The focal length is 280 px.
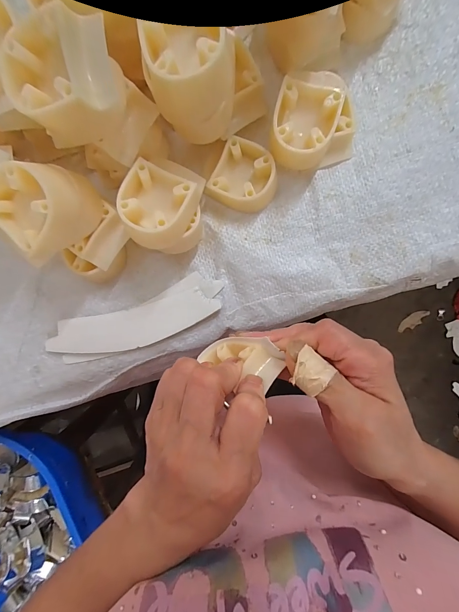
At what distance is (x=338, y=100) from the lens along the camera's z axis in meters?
0.21

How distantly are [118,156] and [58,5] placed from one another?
0.07m

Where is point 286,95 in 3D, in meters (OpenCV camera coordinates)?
(0.041, -0.150, 0.211)

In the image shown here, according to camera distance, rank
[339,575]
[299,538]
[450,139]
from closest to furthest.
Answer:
[339,575], [299,538], [450,139]

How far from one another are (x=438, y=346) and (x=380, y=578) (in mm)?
998

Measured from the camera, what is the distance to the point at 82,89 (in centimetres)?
15.4

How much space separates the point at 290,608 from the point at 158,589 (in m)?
0.07

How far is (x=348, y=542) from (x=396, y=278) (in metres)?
0.19

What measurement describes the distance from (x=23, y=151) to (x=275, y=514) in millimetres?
356

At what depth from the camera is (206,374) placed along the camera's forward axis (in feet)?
0.46

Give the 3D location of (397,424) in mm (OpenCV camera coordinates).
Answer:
(89, 64, 150)

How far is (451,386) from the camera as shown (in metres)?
0.94

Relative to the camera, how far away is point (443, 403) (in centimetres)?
94.8

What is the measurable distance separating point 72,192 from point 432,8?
312 mm

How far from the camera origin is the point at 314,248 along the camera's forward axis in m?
0.24

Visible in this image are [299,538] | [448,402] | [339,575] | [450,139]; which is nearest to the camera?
[339,575]

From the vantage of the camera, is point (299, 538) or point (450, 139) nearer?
point (299, 538)

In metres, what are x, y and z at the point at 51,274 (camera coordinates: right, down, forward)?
(-0.159, -0.027, 0.252)

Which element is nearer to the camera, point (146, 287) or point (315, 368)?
point (315, 368)

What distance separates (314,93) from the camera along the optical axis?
0.21m

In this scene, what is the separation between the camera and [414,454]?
0.16 metres

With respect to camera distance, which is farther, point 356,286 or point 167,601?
point 356,286

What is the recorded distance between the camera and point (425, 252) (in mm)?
238
